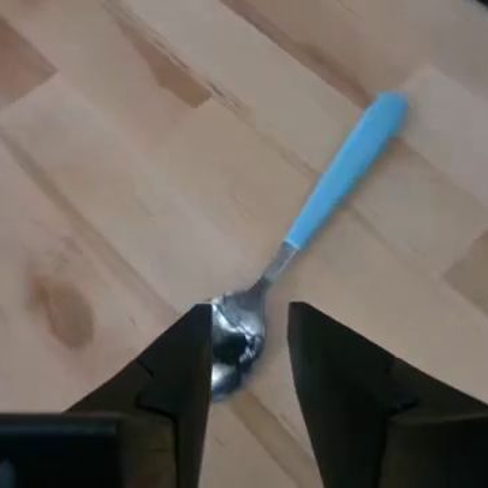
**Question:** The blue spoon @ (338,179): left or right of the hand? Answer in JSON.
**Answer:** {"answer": "right"}

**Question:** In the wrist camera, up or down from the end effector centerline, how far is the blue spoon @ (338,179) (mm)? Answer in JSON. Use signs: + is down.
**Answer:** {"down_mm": -21}

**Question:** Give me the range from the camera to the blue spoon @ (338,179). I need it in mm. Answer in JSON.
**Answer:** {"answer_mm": 179}

